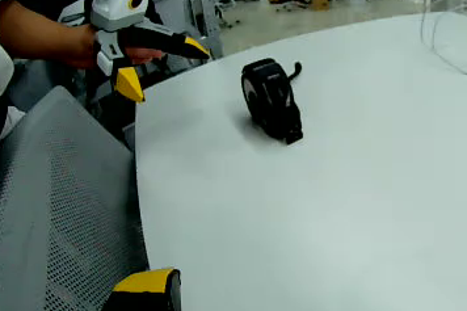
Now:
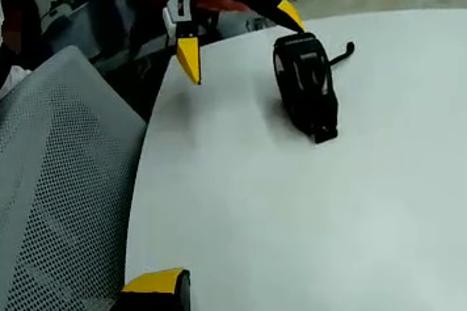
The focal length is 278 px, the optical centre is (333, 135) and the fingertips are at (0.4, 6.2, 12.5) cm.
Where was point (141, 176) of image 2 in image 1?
[142, 200]
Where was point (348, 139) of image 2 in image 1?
[311, 139]
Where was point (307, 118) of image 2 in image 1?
[277, 126]
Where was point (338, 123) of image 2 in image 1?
[302, 126]
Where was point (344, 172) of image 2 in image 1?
[312, 171]
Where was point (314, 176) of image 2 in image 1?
[287, 177]
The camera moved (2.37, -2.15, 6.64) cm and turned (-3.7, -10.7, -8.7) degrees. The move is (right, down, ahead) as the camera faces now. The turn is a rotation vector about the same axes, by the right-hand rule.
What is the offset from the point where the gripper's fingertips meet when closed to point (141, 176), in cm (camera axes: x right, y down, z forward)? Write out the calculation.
Match in image 1: (142, 200)
Lens distortion: noticeable, but triangulation still works here
With the camera's turn undone = (142, 200) rotated by (3.7, 10.7, 8.7) degrees = (206, 153)
Parallax in x = 206 - 141 = 65 px
Pixels from centre = 206 - 333 = -127 px
Depth = (focal length × move right - pixels from centre × move ahead) / parallax = (278 × 2.37 - (-127) × 6.64) / 65 = (658.86 - (-843.28)) / 65 = 1502.14 / 65 = 23.1 cm
Right of the camera ≈ -19.5 cm
Down from the camera ≈ 4.2 cm
Offset = (right, down, depth) - fingertips = (-19.5, 4.2, 23.1) - (0.4, 6.2, 12.5) = (-19.9, -2.0, 10.6) cm
Between the fingers? no
